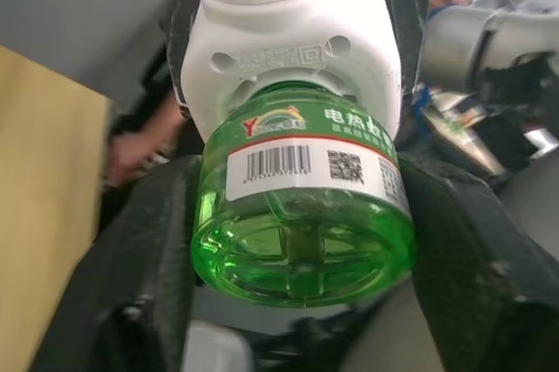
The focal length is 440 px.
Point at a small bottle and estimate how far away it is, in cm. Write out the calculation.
Pixel: (304, 225)
Edge pixels: (198, 194), (403, 194)
Span in the image = 403 - 198 = 205 px
Real span ≈ 3.6 cm
Distance from the camera = focal length × real span / span in the image = 440 × 3.6 / 205 = 7.7 cm
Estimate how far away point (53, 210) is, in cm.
40.7
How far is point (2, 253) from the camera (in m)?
0.35
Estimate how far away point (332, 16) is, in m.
0.09
